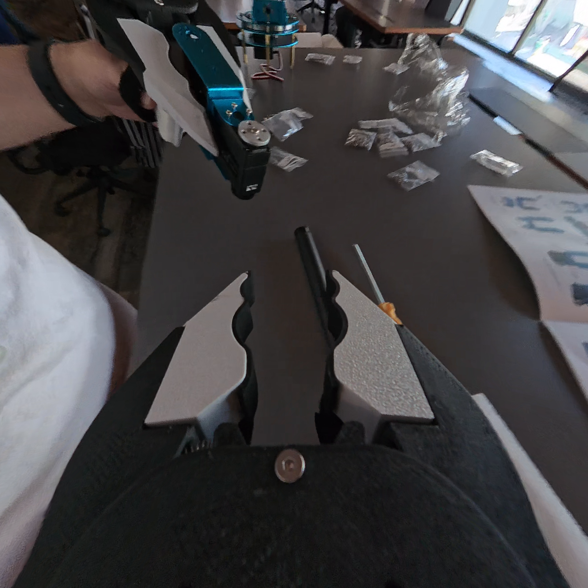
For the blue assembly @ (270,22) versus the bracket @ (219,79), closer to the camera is the bracket.
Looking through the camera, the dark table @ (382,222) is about 11.3 in away.
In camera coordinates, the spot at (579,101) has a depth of 70.3 in.
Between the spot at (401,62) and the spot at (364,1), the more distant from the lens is the spot at (364,1).
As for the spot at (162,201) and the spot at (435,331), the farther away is the spot at (162,201).
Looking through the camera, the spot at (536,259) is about 10.0 in away.
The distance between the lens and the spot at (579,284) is 9.4 in.
